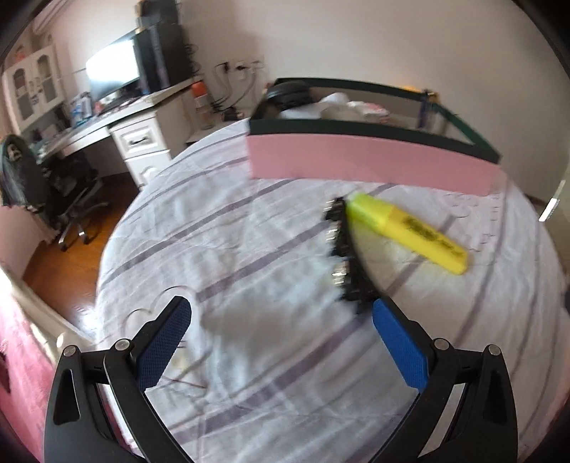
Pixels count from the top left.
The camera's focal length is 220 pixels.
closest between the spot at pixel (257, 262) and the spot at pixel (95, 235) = spot at pixel (257, 262)
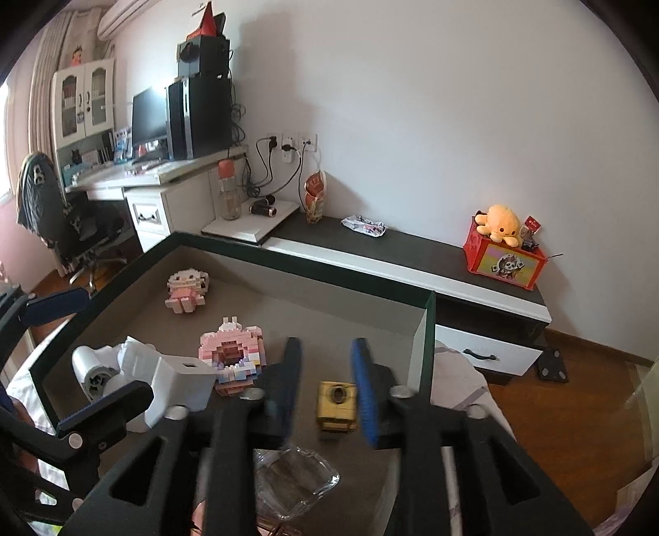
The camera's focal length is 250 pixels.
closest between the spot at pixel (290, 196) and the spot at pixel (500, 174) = spot at pixel (500, 174)
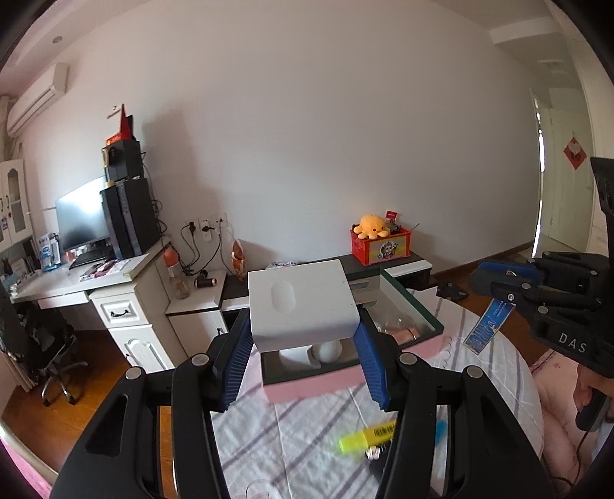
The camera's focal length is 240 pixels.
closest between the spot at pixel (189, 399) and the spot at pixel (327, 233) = spot at pixel (189, 399)
